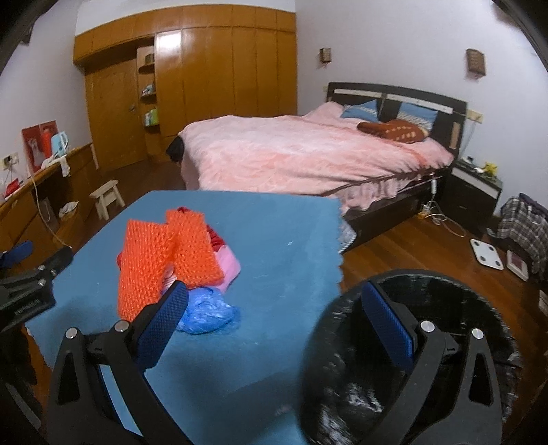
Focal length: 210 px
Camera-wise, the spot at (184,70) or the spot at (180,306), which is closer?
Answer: The spot at (180,306) is nearer.
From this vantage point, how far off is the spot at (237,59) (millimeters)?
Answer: That's 2381 mm.
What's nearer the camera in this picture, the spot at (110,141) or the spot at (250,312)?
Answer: The spot at (250,312).
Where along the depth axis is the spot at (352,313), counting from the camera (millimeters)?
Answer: Somewhere near 235 mm.
